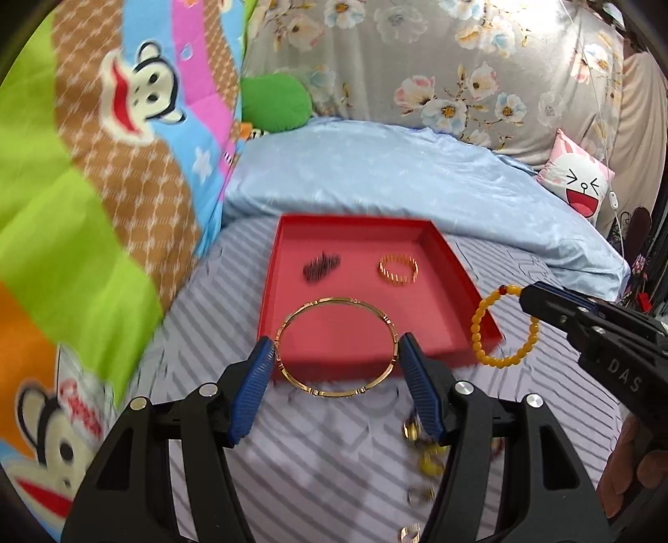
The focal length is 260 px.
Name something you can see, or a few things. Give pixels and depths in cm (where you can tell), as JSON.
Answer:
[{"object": "striped sheet", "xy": [209, 318], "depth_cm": 27.3}, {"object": "thin gold bangle", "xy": [336, 347]}, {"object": "red tray", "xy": [455, 267], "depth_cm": 31.5}, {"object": "gold link bracelet", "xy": [398, 270]}]

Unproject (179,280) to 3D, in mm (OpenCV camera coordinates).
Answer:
(-211, 12, 308)

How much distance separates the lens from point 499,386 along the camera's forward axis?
0.223m

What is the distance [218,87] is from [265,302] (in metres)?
0.522

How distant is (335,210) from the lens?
1.461 ft

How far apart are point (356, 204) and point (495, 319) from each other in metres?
0.297

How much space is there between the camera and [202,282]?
31.5 centimetres

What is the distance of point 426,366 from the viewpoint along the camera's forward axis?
8.7cm

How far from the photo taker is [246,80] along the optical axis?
738 mm

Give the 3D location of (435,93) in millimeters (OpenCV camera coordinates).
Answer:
(442, -776, 857)

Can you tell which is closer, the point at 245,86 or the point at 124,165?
the point at 124,165

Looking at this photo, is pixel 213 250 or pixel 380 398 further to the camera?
pixel 213 250

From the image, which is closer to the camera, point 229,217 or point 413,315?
point 413,315

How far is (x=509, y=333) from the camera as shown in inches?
10.99

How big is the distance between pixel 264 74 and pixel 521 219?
3.548 ft

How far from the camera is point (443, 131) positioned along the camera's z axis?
1002mm

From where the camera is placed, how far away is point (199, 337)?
0.251 metres

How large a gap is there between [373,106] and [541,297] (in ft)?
3.681
